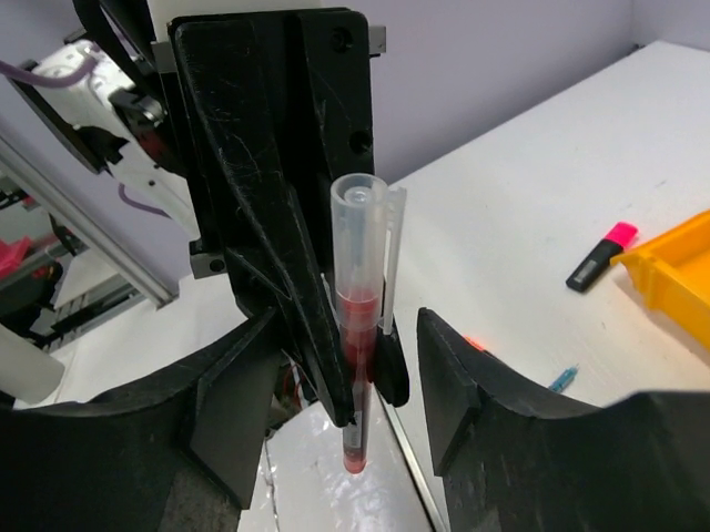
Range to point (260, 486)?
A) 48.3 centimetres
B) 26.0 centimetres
A
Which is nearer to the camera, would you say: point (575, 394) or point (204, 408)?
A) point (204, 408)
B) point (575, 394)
A
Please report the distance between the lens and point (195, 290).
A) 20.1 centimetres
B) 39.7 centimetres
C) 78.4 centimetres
C
